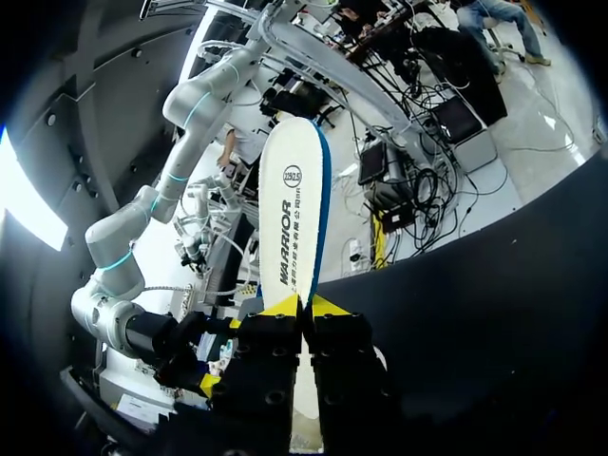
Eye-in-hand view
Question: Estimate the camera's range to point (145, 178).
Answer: ~340.6 cm.

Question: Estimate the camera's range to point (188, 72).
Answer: ~223.0 cm.

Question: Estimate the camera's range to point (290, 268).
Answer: ~10.7 cm.

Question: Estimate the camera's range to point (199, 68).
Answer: ~270.5 cm.

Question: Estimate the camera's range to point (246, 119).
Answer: ~522.4 cm.

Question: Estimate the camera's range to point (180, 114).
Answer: ~38.1 cm.

